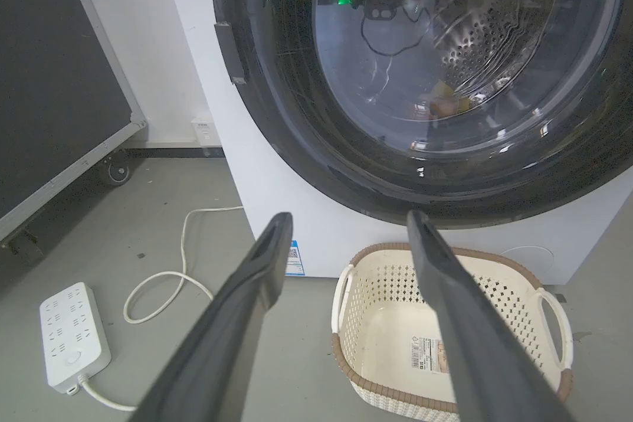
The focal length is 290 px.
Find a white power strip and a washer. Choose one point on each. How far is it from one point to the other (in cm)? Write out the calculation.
White power strip: at (75, 347), depth ≈ 52.2 cm
Washer: at (482, 111), depth ≈ 37.8 cm
Difference in the image plane ≈ 80.2 cm
Depth difference = 52.2 − 37.8 = 14.4 cm
Straight-line distance = √(difference in the image plane² + depth difference²) = √(80.2² + 14.4²) = 81.5 cm
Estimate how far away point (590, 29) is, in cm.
29.3
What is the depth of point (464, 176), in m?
0.379
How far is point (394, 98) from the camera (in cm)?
38.2
